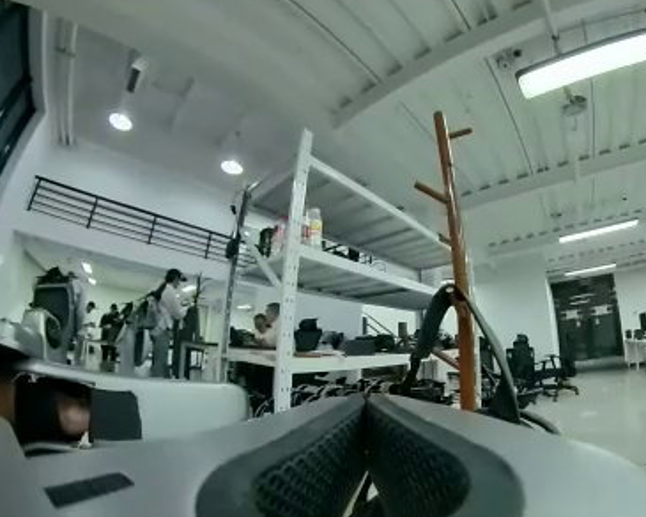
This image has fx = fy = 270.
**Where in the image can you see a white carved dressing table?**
Not found

**Find the distance between the strap at (432, 323) and the camera.**
46 cm

